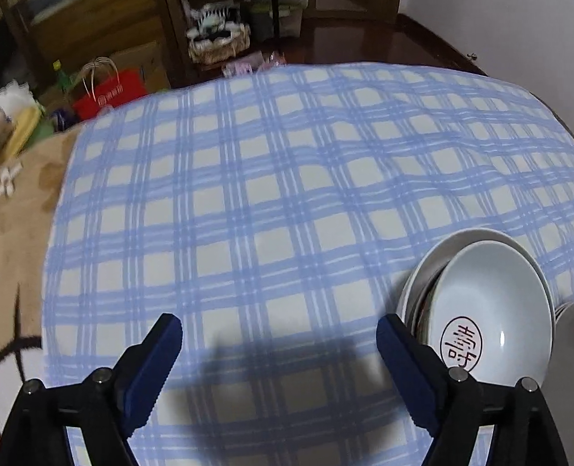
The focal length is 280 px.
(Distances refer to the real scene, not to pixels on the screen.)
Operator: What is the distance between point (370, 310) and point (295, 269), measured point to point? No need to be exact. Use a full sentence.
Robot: Measured in 3D, the distance from point (370, 310) to point (295, 269) is 64 millimetres.
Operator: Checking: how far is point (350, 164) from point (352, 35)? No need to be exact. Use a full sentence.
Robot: The Euclidean distance from point (350, 164) to point (352, 35) measures 1647 millimetres.
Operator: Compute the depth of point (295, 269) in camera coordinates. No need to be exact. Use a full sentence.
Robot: The depth of point (295, 269) is 210 millimetres.
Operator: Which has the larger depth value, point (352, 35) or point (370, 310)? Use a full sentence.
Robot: For point (352, 35) versus point (370, 310), the deeper object is point (352, 35).
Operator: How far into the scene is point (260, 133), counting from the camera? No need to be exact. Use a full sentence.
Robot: Point (260, 133) appears at a camera distance of 282 millimetres.
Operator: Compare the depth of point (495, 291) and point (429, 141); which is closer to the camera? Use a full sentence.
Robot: Of the two, point (495, 291) and point (429, 141), the one nearest the camera is point (495, 291).
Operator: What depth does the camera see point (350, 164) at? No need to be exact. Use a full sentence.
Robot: The z-distance from the camera to point (350, 164) is 256 millimetres.
